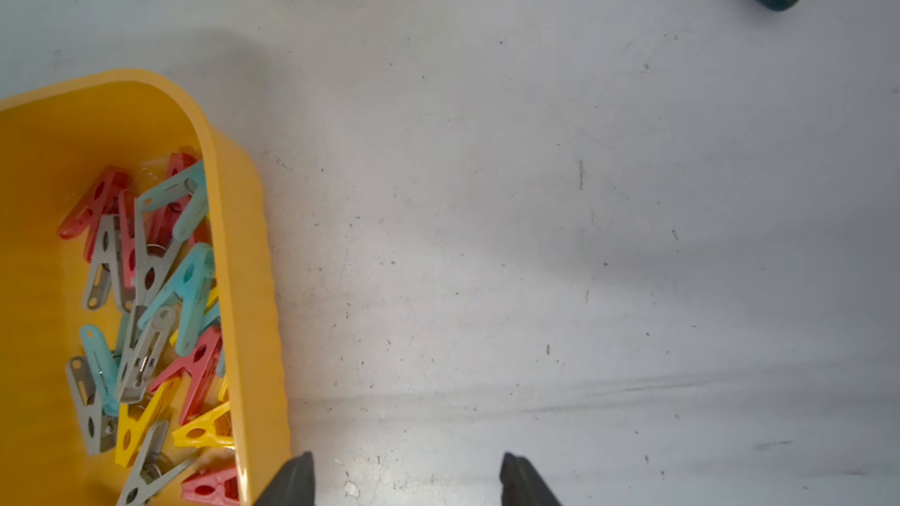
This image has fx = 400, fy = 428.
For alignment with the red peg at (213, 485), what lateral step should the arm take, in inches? Around 4.4 in to the left.
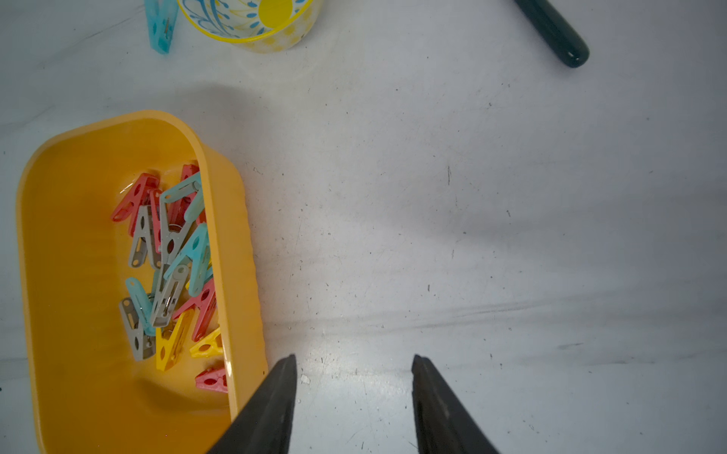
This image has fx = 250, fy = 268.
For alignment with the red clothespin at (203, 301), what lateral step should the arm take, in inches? Around 5.3 in to the left.
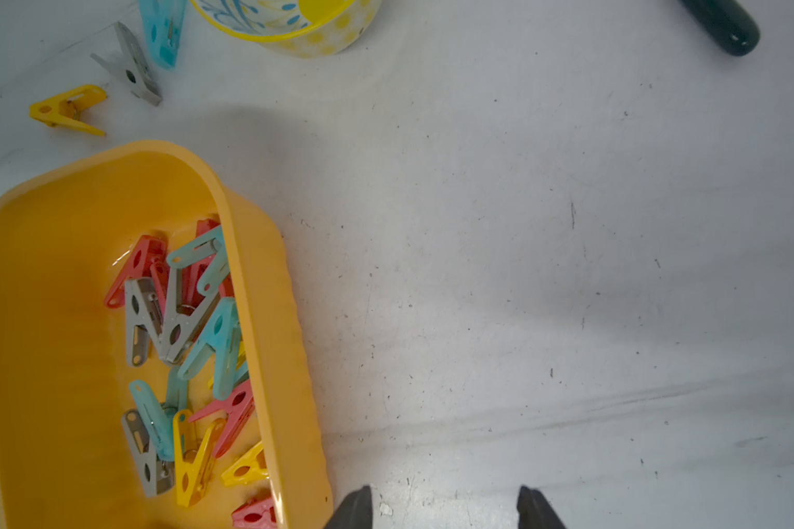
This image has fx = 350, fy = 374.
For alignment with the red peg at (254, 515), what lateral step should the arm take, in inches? Around 4.8 in to the left.
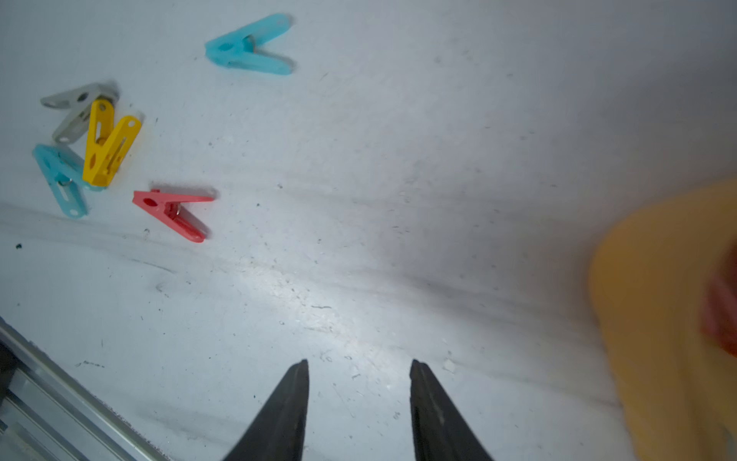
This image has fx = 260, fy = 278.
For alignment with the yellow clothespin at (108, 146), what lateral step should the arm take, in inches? Around 7.4 in to the left.
